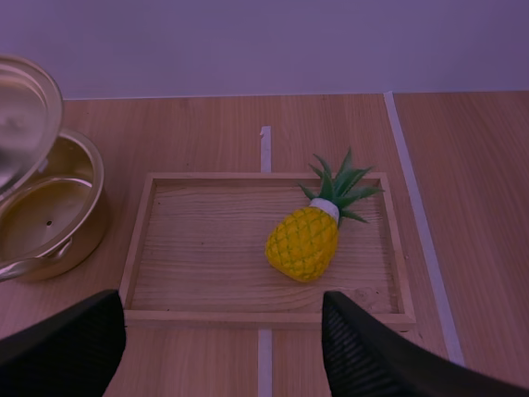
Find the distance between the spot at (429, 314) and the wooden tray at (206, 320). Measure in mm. Straight line: 201 millimeters.
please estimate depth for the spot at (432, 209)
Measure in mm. About 384 millimeters from the camera.
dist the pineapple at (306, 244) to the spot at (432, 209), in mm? Approximately 170 millimeters.
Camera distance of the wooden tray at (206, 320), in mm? 308 millimeters.
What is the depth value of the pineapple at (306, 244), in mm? Approximately 298 millimeters.
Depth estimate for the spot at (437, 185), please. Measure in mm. I'd estimate 401 millimeters.
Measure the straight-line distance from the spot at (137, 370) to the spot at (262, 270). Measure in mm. 141 millimeters
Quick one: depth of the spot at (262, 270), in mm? Close to 346 millimeters.
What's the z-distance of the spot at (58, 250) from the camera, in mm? About 309 millimeters.
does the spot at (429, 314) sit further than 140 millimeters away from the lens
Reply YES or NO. YES.
